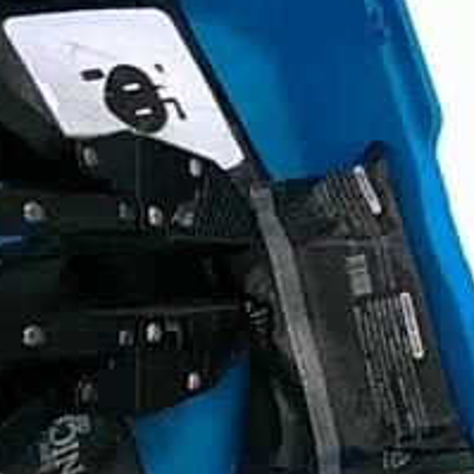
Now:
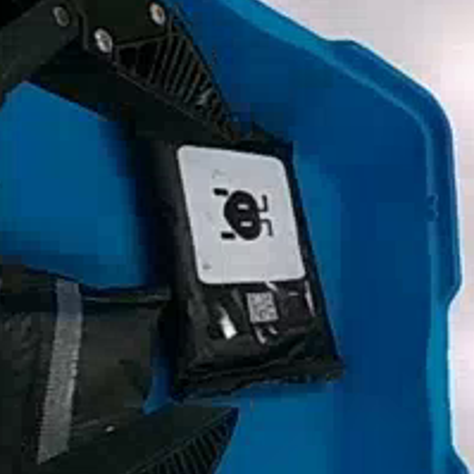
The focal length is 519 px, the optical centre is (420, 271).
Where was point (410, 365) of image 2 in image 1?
[406, 227]
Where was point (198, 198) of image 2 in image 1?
[64, 91]
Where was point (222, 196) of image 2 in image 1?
[97, 80]
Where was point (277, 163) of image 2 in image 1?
[159, 14]
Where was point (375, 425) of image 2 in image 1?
hidden
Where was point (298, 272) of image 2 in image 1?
[234, 158]
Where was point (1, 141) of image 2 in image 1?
out of view
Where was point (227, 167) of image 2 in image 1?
[89, 36]
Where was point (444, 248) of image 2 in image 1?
[407, 71]
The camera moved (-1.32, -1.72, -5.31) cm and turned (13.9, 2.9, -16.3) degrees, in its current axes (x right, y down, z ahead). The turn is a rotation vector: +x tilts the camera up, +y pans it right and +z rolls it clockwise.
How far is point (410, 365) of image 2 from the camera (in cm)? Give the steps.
Same point in image 1: (406, 227)
Lens distortion: small
With the camera's turn undone = (406, 227) rotated by (-13.9, -2.9, 16.3) degrees = (375, 346)
Disparity in x = 375 - 410 = -35 px
Pixels from centre = 375 - 420 = -45 px
Depth = (focal length · move right - pixels from centre · move ahead) / disparity = (519 · (-1.32) - (-45) · (-5.31)) / (-35) = (-685.08 - 238.95) / (-35) = -924.03 / (-35) = 26.4 cm
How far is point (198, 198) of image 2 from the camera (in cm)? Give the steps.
Same point in image 1: (64, 91)
Lens distortion: too large to triangulate
Estimated depth ≈ 23.4 cm
